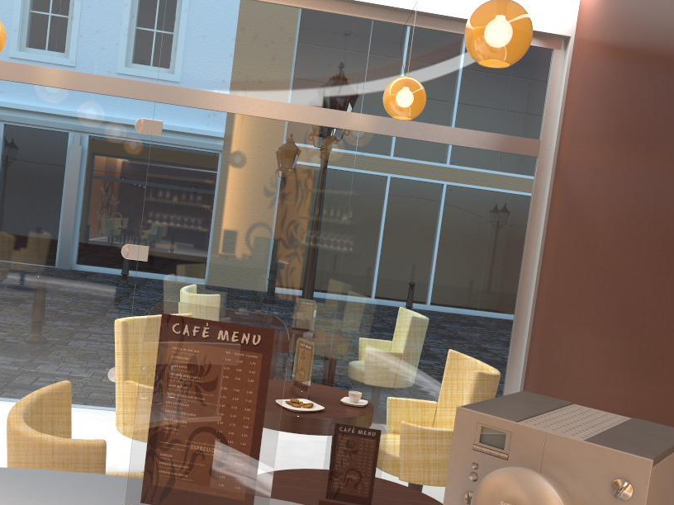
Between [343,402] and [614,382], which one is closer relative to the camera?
[343,402]

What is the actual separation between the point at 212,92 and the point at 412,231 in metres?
1.97

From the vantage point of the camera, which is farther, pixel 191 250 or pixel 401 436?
pixel 191 250

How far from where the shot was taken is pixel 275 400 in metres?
1.25

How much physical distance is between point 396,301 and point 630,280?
196cm

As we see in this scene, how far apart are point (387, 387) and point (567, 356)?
1.49 m

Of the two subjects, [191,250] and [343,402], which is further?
[191,250]

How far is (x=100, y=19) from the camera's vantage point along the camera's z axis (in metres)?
5.69

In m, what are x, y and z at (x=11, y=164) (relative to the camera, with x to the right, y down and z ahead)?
(-2.52, -0.68, 5.64)

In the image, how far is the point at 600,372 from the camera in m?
5.01

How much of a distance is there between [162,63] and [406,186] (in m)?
2.19

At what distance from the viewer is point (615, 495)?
915mm

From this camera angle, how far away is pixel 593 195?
5460mm

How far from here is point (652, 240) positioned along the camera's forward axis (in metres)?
4.59

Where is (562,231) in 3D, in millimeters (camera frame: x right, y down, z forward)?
(1794, -166, 5895)

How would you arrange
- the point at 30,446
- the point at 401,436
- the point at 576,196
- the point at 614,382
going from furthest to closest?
1. the point at 576,196
2. the point at 614,382
3. the point at 401,436
4. the point at 30,446

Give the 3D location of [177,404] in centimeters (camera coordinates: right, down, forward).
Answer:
(-28, 27, 127)

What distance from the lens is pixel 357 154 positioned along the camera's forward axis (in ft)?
19.8

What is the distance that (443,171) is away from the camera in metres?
6.13

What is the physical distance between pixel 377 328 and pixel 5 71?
3556mm

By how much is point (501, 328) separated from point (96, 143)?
366cm

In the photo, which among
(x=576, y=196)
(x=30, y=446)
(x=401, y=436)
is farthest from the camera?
(x=576, y=196)

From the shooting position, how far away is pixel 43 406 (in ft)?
8.06
